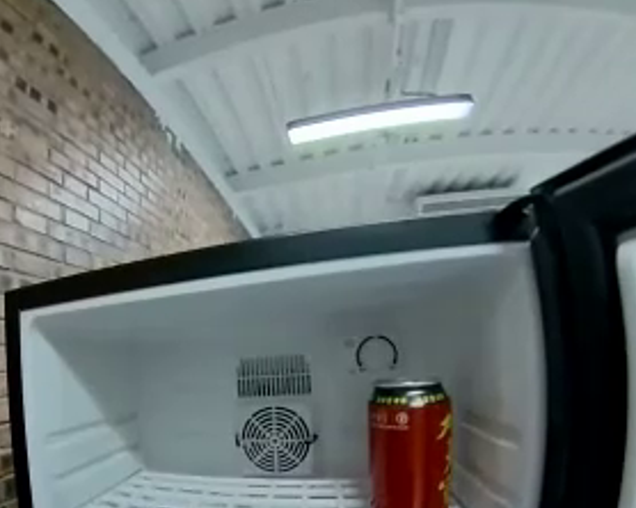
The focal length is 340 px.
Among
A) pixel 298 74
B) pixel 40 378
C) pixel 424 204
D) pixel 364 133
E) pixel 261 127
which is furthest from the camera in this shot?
pixel 424 204

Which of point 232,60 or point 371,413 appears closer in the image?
point 371,413

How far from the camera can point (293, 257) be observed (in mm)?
221

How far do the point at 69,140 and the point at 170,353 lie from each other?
0.878 meters

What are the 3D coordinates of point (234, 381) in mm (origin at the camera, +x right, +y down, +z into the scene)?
(-94, 152, 393)

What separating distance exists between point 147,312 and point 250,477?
0.829 ft

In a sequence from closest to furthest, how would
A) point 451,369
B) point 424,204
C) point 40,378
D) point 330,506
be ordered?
point 40,378 → point 330,506 → point 451,369 → point 424,204

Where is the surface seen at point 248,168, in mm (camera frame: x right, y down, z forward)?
(-575, -767, 3118)

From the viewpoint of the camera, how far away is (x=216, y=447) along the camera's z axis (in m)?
0.366

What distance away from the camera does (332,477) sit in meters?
0.358

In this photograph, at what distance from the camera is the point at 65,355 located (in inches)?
9.66

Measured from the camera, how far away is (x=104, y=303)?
21.3cm

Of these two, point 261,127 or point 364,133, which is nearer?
point 261,127

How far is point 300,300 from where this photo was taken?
0.294 metres

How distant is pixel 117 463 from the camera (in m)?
0.289

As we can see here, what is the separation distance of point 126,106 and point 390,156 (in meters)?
2.356

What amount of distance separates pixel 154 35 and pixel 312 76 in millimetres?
947

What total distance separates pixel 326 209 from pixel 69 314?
3.791m

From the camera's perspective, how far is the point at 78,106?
957 millimetres

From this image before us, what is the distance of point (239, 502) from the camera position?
0.273m

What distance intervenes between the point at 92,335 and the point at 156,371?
0.140 meters

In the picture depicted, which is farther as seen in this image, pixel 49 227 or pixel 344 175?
pixel 344 175

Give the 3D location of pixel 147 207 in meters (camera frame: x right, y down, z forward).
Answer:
(-0.679, -0.224, 1.344)
